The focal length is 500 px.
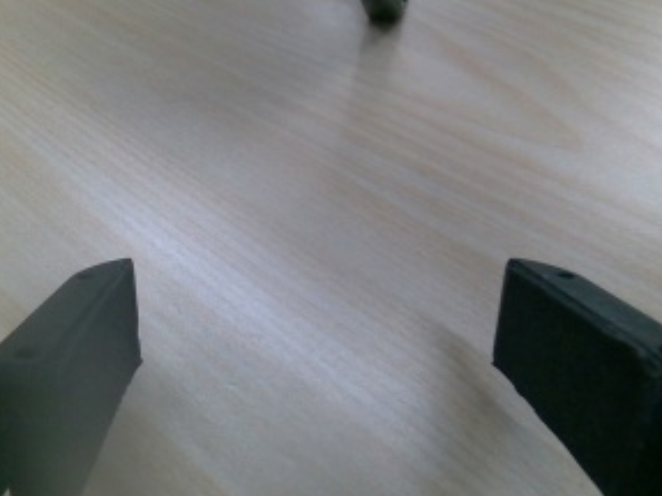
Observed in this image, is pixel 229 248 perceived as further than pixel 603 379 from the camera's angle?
Yes

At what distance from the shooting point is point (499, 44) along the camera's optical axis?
0.575 ft

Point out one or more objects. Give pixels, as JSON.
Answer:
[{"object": "mirror stand", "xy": [384, 1]}]

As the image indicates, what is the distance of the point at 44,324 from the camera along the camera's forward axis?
6.6cm

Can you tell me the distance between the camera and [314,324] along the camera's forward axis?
118 millimetres

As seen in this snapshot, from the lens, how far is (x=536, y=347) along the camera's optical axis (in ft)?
0.283

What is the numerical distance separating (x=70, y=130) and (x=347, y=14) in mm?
101

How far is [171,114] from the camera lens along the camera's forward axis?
14.6cm

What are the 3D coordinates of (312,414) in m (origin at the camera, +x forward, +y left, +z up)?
(0.107, 0.004, -0.036)

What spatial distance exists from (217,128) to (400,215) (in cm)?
5.8

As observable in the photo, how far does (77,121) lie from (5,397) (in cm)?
10.8

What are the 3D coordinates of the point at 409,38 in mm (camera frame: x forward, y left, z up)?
(173, -26, 70)

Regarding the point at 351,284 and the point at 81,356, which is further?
the point at 351,284

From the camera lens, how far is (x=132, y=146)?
139mm

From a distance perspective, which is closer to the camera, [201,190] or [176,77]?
[201,190]

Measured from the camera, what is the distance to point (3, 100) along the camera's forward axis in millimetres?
144

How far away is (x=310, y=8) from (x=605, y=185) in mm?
110

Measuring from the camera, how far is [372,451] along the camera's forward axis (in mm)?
105
